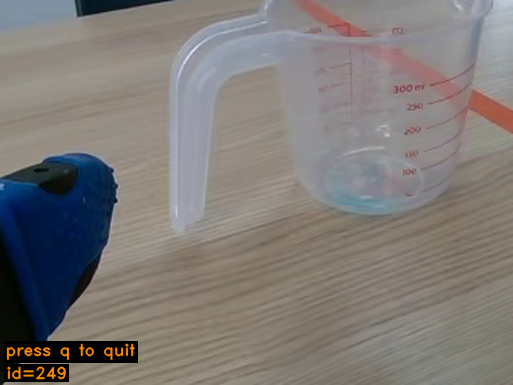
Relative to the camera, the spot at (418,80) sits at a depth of 22cm.
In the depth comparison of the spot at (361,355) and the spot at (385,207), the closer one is the spot at (361,355).
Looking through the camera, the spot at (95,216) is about 11cm away.
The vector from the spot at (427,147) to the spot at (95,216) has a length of 17cm.
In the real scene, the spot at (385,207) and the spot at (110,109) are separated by 21cm, point to point.
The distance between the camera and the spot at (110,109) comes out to 40cm.
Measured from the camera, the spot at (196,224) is 28cm away.
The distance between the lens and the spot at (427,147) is 24cm.
